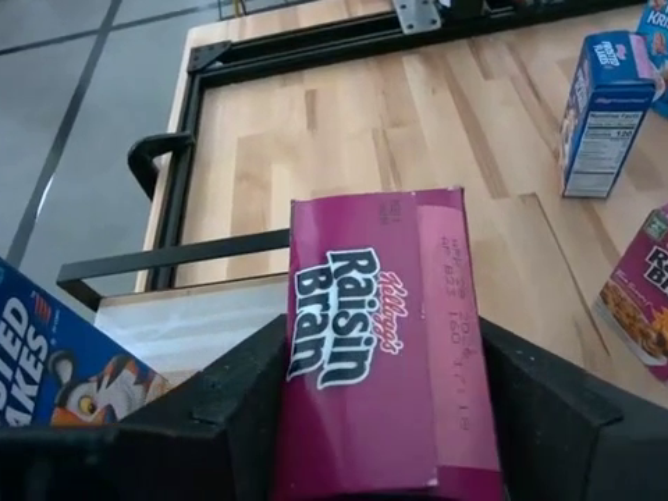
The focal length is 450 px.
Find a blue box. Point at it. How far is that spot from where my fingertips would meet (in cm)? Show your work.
Where the fingertips would meet: pixel (381, 333), depth ≈ 11.0 cm
Blue box: pixel (615, 84), depth ≈ 32.7 cm
Forward = object depth - fingertip depth = 32.7 - 11.0 = 21.7 cm
Right of the fingertips ≈ 19.2 cm
Down from the fingertips ≈ -14.4 cm
Total distance = √(forward² + right² + down²) = √(21.7² + 19.2² + (-14.4)²) = 32.4 cm
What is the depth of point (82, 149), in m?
2.042
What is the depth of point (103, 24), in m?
2.720
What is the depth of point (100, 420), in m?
0.160
